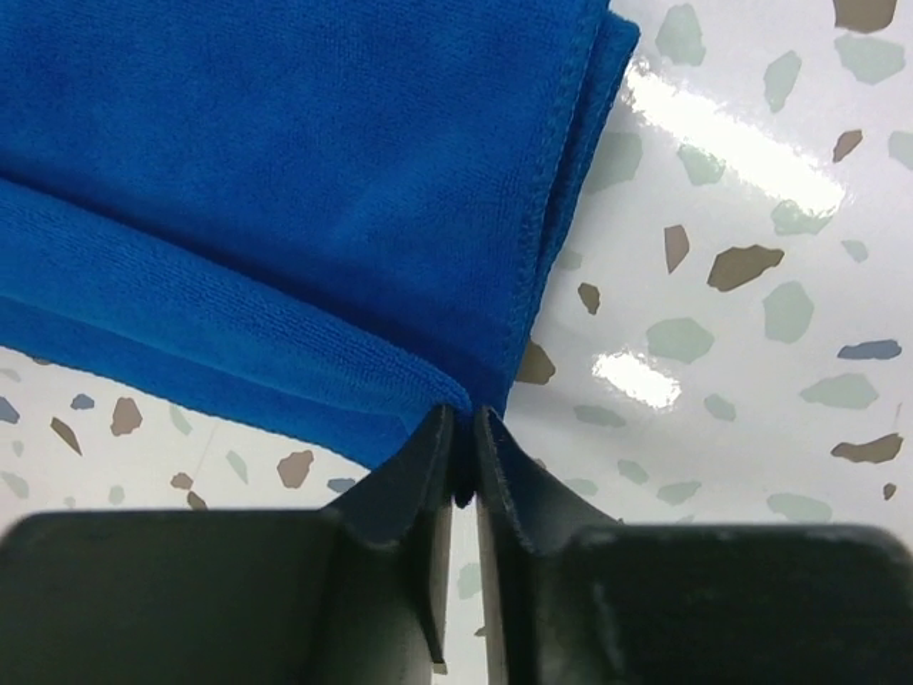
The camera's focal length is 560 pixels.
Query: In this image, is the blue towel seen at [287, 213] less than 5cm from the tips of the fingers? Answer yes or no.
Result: No
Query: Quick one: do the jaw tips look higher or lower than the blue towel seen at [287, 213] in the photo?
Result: Lower
